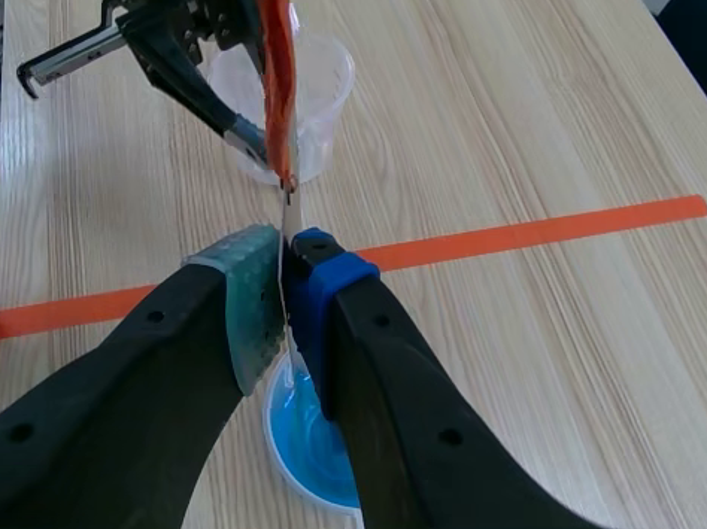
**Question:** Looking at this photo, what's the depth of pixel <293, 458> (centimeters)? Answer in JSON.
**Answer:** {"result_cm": 34}

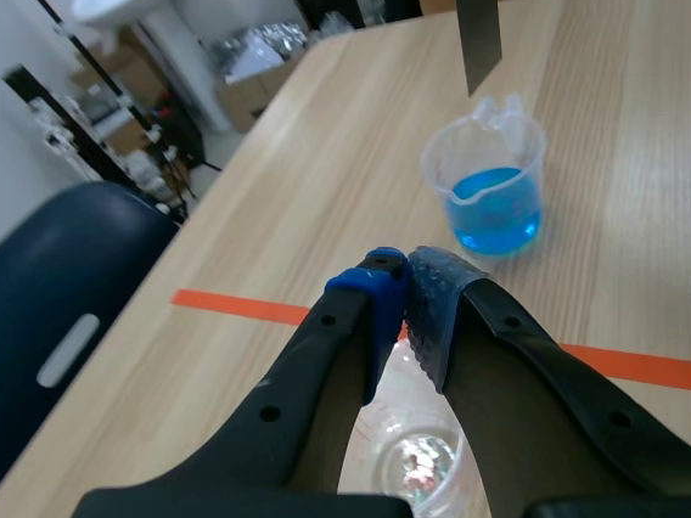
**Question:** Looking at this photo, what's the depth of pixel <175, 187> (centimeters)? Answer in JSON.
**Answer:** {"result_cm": 206}

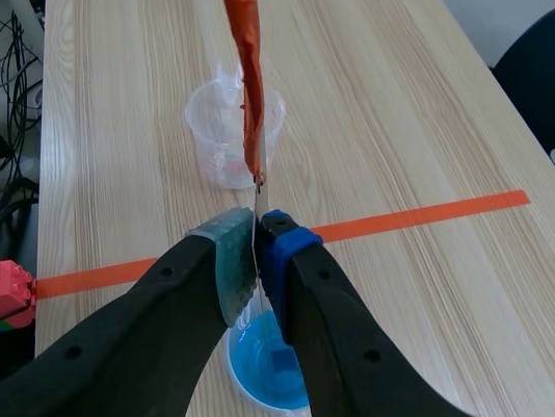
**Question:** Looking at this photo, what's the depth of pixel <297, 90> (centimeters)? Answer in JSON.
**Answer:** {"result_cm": 54}

